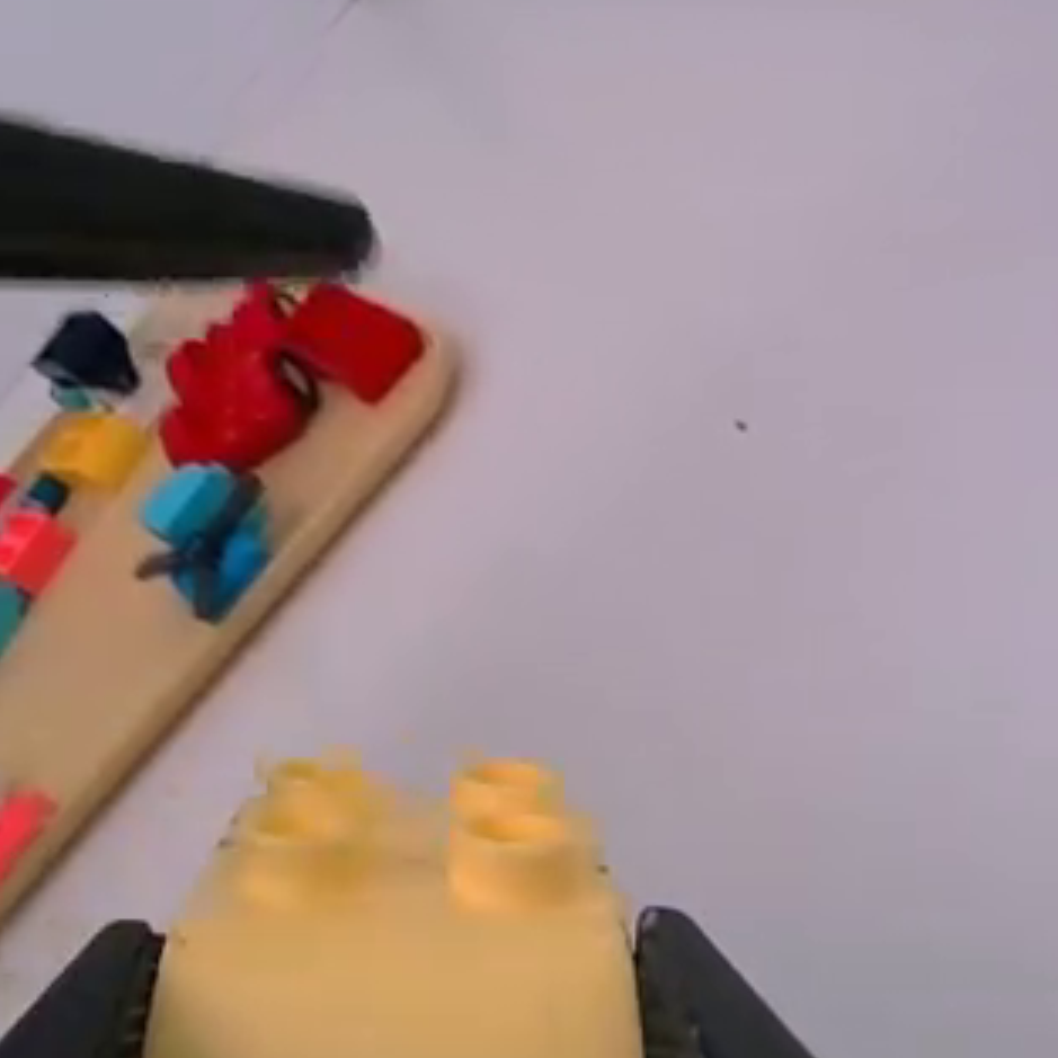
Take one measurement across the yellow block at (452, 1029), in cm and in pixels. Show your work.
Physical size ≈ 3.0 cm
Edges: (150, 1029), (637, 1029)
Apparent size = 637 - 150 = 487 px
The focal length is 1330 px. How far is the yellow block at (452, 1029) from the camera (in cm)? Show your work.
Depth = focal length * physical size / apparent size = 1330 * 3.0 / 487 = 8.2 cm
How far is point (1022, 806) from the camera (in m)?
0.254
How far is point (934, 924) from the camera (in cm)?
25.2
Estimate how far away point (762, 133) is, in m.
0.449
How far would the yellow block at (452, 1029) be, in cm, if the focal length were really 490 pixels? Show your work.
Depth = focal length * physical size / apparent size = 490 * 3.0 / 487 = 3.0 cm
